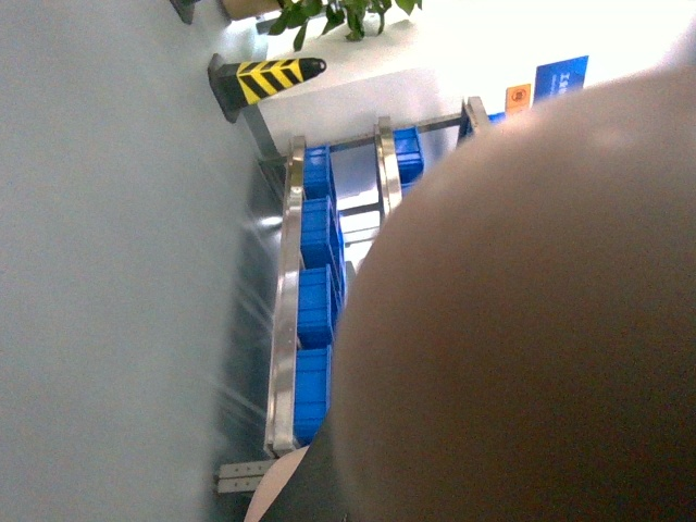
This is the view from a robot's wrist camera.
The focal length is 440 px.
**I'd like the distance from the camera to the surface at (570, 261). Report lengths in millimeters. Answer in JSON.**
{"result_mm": 53}

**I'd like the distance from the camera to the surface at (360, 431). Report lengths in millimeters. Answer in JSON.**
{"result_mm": 65}

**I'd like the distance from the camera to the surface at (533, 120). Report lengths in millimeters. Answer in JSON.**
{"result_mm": 64}

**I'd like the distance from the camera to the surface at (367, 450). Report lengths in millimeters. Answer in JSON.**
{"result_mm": 64}

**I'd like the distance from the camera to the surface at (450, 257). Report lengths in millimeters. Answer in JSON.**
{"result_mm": 60}

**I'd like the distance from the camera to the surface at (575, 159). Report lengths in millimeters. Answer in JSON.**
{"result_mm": 57}

